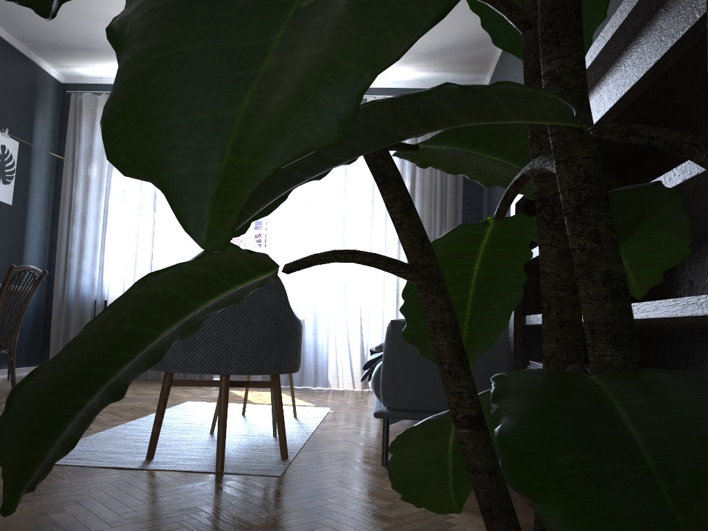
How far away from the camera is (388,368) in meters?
2.49

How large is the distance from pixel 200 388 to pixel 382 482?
3365mm

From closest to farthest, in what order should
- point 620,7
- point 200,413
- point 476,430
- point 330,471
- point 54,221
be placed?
1. point 476,430
2. point 620,7
3. point 330,471
4. point 200,413
5. point 54,221

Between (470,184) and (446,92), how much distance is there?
5.90 meters

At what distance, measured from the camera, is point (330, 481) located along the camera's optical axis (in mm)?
2179

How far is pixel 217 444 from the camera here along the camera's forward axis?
2.27m

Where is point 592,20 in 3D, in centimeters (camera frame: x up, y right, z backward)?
(21, 20, -51)

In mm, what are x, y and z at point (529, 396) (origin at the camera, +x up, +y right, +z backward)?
(-38, 55, -193)

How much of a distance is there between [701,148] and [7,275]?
345 cm

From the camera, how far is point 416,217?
0.33 metres

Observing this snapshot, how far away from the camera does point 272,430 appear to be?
3.19 metres

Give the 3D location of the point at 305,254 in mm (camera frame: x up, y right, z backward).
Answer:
(199, -456, -5740)

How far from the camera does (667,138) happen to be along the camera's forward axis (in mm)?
210

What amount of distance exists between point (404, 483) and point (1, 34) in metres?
6.11

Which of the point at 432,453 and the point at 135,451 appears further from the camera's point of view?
the point at 135,451

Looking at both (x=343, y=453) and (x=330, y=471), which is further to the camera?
(x=343, y=453)

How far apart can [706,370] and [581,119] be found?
168 centimetres

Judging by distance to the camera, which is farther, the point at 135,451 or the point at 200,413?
the point at 200,413

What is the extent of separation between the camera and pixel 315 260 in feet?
1.03

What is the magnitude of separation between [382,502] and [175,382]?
3.31 feet

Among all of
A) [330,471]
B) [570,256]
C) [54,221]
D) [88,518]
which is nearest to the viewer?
[570,256]

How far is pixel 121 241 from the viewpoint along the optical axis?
5923 millimetres

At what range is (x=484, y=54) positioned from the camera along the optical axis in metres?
5.39
